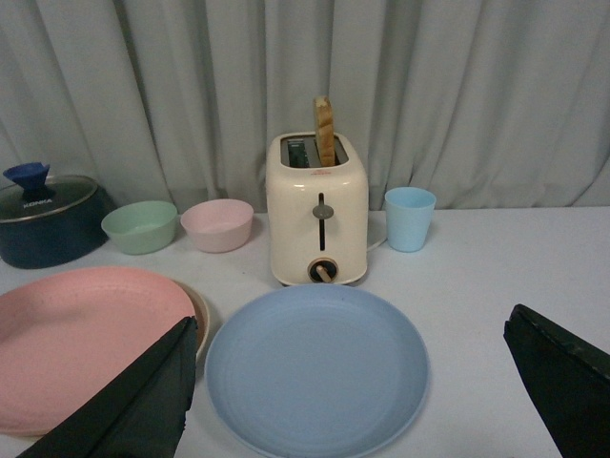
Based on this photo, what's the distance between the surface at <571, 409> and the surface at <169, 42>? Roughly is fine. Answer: About 63 cm
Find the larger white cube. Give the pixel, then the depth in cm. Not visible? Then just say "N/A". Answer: N/A
